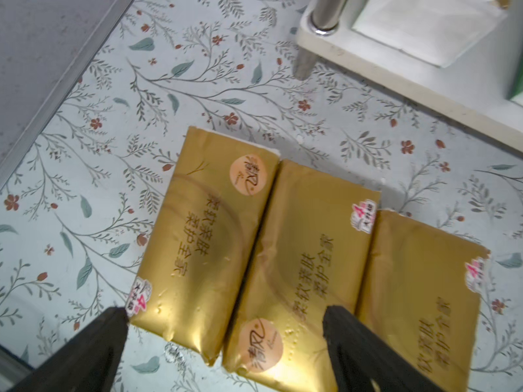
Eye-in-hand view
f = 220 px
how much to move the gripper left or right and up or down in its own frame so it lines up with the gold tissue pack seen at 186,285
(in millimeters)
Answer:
It's 31 millimeters to the left and 34 millimeters down.
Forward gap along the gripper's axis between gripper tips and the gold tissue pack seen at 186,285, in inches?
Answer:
Approx. 1.9 inches.
